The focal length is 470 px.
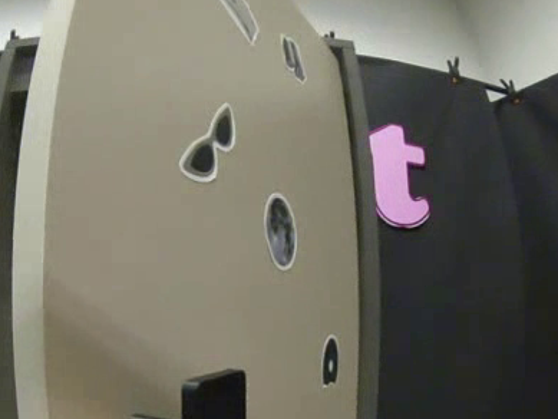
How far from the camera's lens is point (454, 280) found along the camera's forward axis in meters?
0.469

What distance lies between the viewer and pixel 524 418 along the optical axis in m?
0.420

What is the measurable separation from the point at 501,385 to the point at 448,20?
2.903 feet

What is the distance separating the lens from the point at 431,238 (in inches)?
18.91

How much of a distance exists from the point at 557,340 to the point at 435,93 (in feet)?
1.181

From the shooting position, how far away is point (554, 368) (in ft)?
1.348

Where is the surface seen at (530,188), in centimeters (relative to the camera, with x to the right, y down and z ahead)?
(30.7, -4.9, 50.8)

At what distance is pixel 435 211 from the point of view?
19.44 inches

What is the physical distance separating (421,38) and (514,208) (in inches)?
21.27

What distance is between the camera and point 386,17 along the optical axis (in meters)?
0.877

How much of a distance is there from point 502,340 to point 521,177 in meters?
0.227

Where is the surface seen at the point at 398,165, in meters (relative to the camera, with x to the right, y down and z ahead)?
(0.131, -0.060, 0.497)

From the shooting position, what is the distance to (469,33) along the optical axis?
93.6cm

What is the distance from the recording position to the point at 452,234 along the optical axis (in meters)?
0.488
